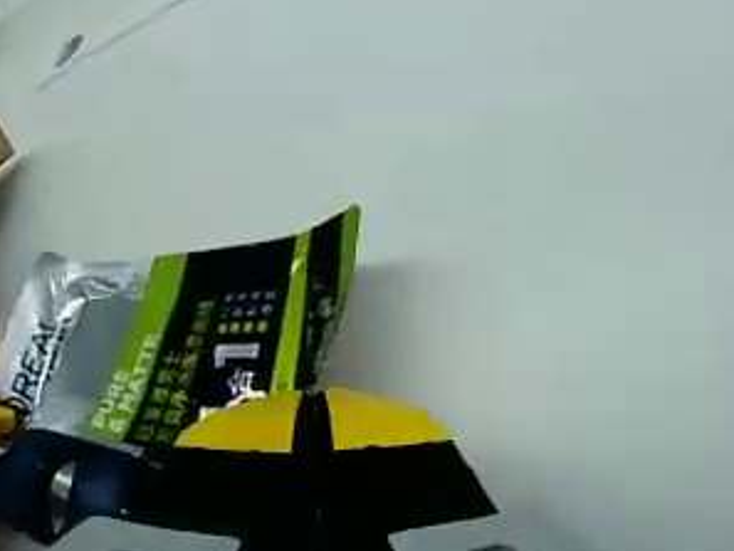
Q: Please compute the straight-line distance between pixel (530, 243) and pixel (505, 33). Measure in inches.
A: 3.6 in.
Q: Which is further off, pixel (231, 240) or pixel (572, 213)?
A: Pixel (231, 240).
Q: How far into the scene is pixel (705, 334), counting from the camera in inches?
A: 4.7 in.
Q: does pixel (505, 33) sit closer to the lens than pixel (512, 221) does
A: No.
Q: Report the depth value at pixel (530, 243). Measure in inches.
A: 5.9 in.
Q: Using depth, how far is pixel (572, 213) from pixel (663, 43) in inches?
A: 3.0 in.
